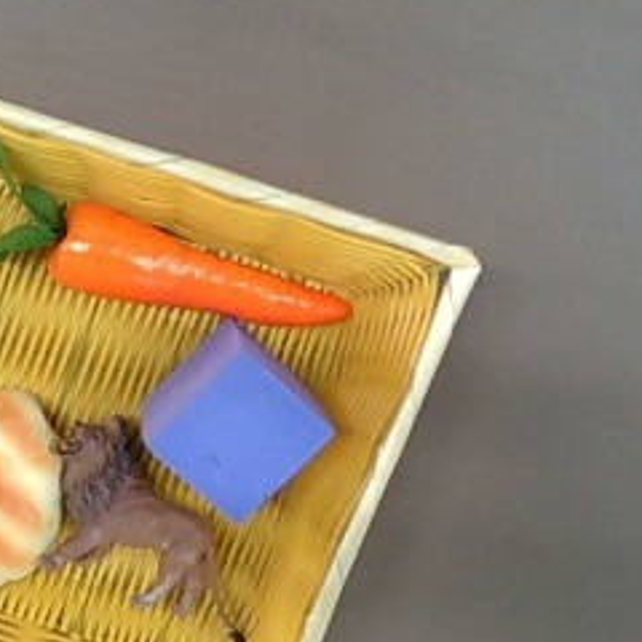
Edge to edge, the purple block spans 73 millimetres.
Relative to the camera, the purple block sits at a depth of 457 millimetres.
The estimated distance from the brown toy animal at (116, 509) to the purple block at (234, 421) is 83 millimetres.
